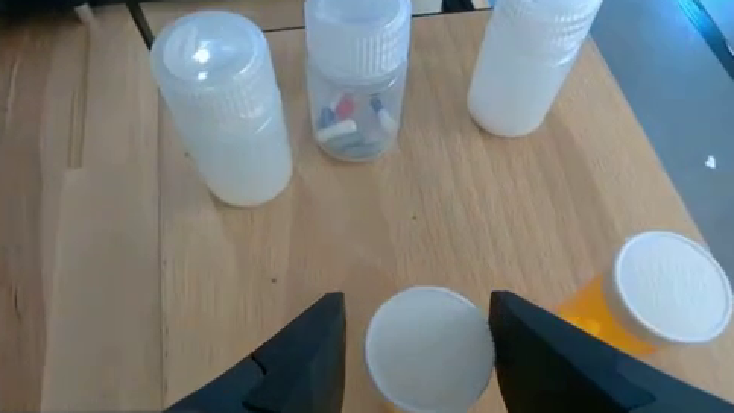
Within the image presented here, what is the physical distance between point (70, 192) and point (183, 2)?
0.663 ft

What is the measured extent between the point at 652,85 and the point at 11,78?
5.573 ft

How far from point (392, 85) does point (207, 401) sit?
0.122 meters

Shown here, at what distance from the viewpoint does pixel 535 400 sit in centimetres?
8.1

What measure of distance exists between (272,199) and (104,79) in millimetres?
297

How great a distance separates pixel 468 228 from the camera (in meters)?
0.176

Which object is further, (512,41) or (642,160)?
(642,160)

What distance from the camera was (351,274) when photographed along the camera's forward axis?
16.6 centimetres

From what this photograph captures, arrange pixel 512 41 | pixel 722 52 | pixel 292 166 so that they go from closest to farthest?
1. pixel 512 41
2. pixel 292 166
3. pixel 722 52

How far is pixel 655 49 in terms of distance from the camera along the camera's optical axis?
164.5 centimetres

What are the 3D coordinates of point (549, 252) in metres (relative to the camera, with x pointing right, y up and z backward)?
(0.065, -0.016, -0.172)

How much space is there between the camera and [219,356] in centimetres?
15.3

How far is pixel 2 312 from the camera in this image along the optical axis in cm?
30.4

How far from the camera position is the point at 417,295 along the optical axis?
0.105 m

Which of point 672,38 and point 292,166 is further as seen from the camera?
point 672,38

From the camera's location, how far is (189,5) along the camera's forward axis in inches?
17.48

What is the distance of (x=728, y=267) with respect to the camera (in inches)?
49.91

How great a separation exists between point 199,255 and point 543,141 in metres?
0.137

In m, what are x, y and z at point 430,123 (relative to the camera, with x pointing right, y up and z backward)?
(0.026, 0.033, -0.199)

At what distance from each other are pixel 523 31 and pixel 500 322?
0.105 meters

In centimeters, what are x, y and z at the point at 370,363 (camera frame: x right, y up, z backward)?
(0.1, -3.2, -9.8)

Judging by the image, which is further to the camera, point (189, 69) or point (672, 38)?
point (672, 38)

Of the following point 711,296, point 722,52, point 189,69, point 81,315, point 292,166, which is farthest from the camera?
point 722,52
